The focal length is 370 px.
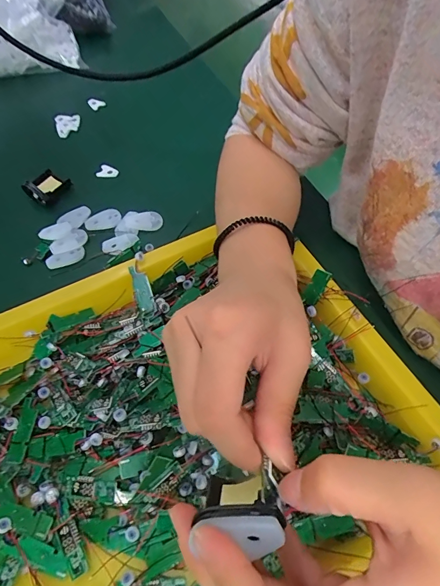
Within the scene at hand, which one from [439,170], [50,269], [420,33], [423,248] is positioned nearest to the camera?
[420,33]

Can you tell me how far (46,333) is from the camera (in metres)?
0.285

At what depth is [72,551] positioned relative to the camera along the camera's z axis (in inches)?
8.74

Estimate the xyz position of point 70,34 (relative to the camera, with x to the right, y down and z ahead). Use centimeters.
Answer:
(-21.7, -37.5, 54.3)

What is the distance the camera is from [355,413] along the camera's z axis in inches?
9.83

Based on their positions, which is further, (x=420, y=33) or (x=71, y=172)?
(x=71, y=172)

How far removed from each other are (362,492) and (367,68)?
219 millimetres

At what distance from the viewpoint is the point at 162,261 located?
0.315m

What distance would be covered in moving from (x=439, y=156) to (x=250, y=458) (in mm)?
183

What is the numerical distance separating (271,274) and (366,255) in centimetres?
10.8

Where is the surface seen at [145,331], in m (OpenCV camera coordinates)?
(-0.055, 0.028, 0.275)

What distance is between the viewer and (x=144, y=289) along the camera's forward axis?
30.2cm

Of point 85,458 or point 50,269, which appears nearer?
point 85,458

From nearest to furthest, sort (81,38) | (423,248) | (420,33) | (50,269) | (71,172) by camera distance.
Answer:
1. (420,33)
2. (423,248)
3. (50,269)
4. (81,38)
5. (71,172)

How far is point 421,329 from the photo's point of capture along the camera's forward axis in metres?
0.267

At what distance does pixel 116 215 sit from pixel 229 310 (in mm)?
259

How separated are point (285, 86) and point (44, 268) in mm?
259

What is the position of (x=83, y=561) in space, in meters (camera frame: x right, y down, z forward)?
(-0.081, 0.158, 0.220)

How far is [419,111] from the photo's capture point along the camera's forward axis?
199mm

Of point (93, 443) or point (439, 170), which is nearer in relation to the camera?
point (439, 170)

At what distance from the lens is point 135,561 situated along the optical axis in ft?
0.727

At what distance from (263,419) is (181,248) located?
19.0cm

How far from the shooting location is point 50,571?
0.220 m
